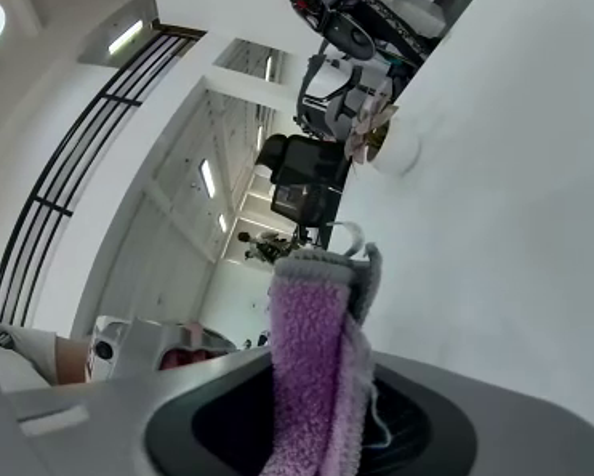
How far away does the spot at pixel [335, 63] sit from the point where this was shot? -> 199 cm
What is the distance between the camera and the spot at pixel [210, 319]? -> 409 cm
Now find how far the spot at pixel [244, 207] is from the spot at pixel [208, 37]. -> 285 cm
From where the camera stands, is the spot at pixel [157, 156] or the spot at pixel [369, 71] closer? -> the spot at pixel [369, 71]
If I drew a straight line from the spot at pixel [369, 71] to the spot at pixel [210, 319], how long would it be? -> 437 cm
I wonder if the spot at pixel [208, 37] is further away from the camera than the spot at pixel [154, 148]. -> yes
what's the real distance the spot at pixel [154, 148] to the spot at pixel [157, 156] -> 18 cm
